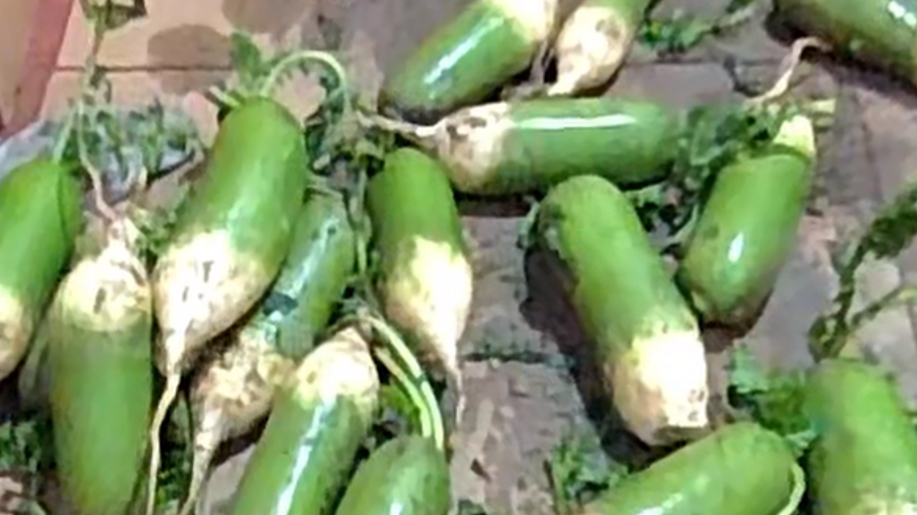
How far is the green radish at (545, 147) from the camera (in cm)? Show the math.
Endpoints: (409, 141), (685, 117)
True span ≈ 20.4 cm
Apparent span = √((685 − 409)² + (141 − 117)²) = 277 px
Focal length ≈ 1220 px
Distance = focal length × true span ÷ apparent span = 1220 × 20.4 ÷ 277 = 89.8 cm
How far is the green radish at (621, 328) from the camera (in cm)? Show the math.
Endpoints: (569, 178), (688, 440)
True span ≈ 19.2 cm
Apparent span = √((688 − 569)² + (440 − 178)²) = 288 px
Distance = focal length × true span ÷ apparent span = 1220 × 19.2 ÷ 288 = 81.3 cm
